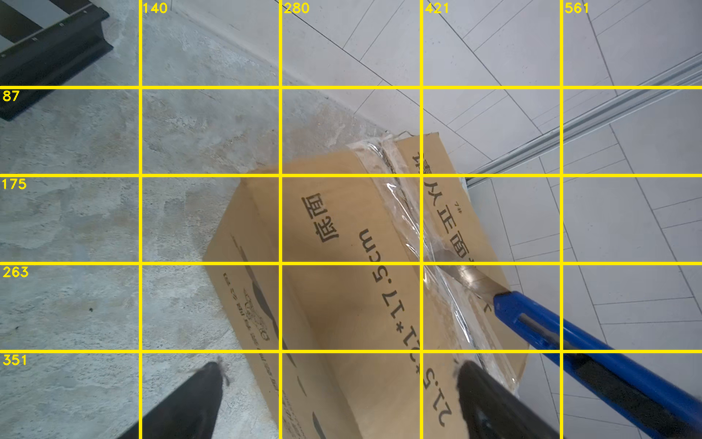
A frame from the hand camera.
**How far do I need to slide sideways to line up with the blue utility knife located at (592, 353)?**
right by 126 millimeters

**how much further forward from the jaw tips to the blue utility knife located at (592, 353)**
about 20 millimeters

